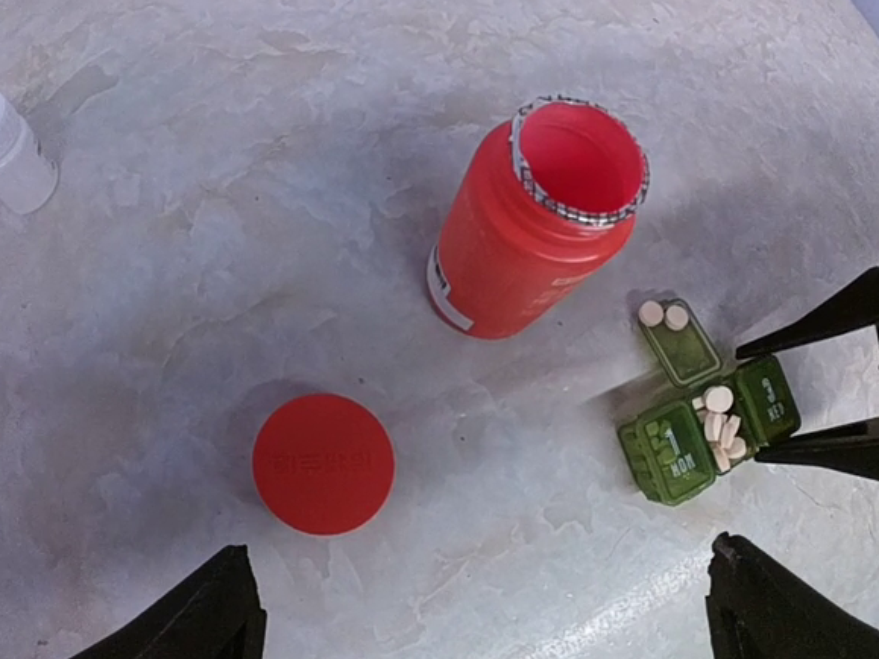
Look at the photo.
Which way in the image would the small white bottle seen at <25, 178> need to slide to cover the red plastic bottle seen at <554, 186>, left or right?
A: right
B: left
A: right
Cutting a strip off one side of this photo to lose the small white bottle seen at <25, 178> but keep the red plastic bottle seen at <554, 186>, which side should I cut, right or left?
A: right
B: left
B: left
